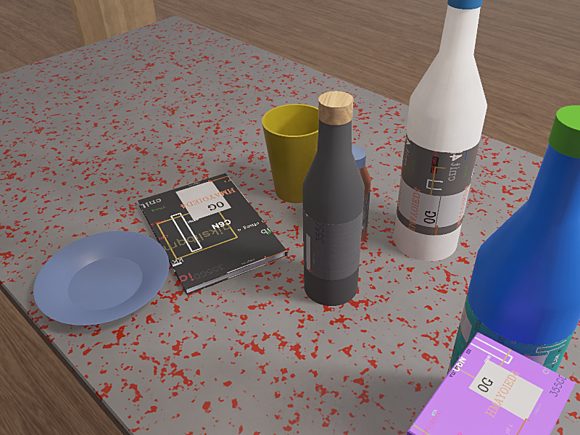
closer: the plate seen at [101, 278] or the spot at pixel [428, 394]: spot at pixel [428, 394]
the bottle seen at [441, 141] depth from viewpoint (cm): 55.9
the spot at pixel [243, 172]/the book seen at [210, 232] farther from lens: spot at pixel [243, 172]
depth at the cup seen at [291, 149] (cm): 68.8
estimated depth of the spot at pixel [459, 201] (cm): 61.2
